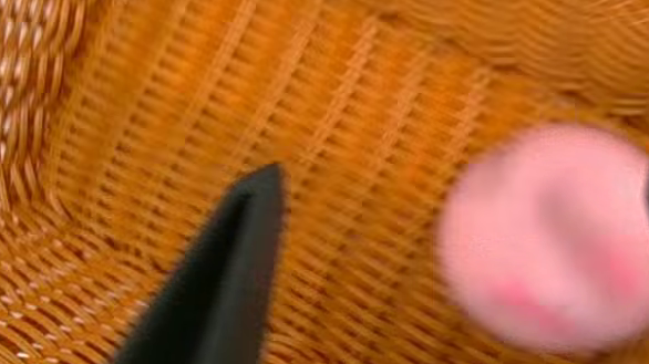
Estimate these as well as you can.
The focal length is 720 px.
the basket floor at 243,141 depth estimate (cm) ... 30.6
the point at 230,116 / the basket floor at 243,141 distance (cm) ... 1.2
more distant of the point at 613,122 / the point at 187,148 ... point at 187,148
depth to the point at 230,116 (cm) ... 30.9
camera range to the point at 175,172 (cm) ... 31.4
